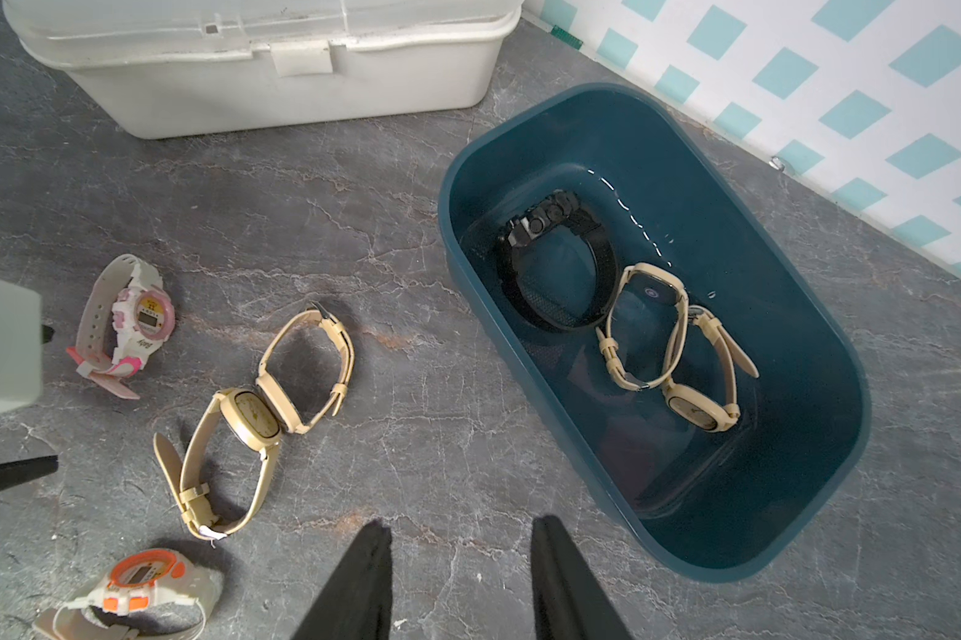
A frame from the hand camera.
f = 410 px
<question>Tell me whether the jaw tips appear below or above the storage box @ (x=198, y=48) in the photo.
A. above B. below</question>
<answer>B. below</answer>
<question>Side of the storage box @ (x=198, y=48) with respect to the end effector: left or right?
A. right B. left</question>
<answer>B. left</answer>
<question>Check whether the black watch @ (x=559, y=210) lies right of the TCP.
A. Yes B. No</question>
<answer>A. Yes</answer>
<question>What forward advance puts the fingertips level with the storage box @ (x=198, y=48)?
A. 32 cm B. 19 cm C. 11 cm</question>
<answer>B. 19 cm</answer>
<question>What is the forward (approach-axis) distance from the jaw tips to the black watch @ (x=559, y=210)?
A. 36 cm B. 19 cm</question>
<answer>B. 19 cm</answer>
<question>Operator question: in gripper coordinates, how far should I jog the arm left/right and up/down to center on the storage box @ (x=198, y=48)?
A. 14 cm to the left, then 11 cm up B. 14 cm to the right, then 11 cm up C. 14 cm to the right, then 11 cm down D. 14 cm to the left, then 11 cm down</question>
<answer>A. 14 cm to the left, then 11 cm up</answer>
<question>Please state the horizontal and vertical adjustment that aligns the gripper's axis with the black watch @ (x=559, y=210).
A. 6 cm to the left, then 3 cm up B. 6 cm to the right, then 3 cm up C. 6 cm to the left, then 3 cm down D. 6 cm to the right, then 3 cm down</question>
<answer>B. 6 cm to the right, then 3 cm up</answer>
